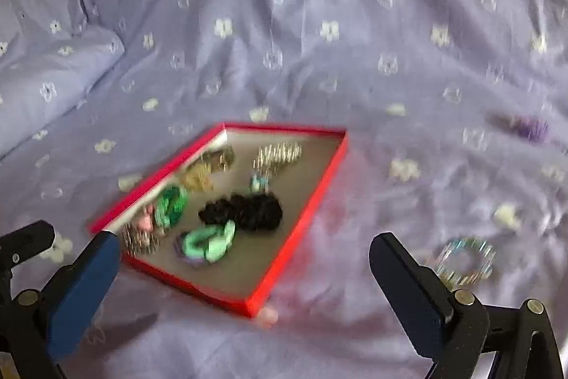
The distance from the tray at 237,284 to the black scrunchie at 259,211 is 7.7 cm.
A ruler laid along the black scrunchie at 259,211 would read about 8.7 cm.
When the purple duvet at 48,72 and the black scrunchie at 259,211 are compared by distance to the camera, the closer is the black scrunchie.
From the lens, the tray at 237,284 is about 23.4 cm away.
